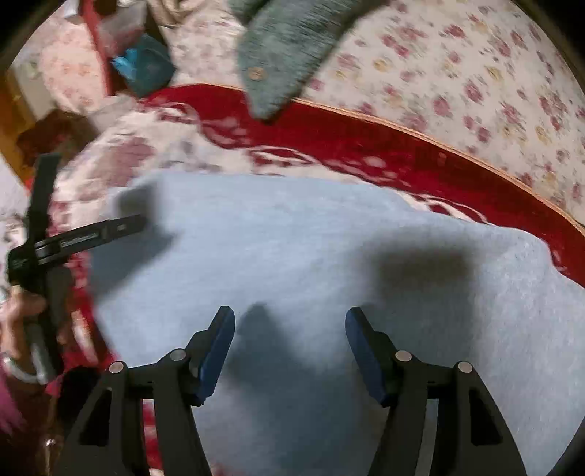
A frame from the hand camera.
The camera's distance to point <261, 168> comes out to 30.4 cm.
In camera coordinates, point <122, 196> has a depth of 23.4 cm.
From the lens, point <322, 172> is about 27.0 cm away.
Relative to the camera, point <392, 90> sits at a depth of 22.9 cm.
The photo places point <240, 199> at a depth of 18.8 cm.
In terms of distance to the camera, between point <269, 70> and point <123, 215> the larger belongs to point <269, 70>.
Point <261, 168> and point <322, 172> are 9.1 cm apart.
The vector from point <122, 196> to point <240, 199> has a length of 19.1 cm.
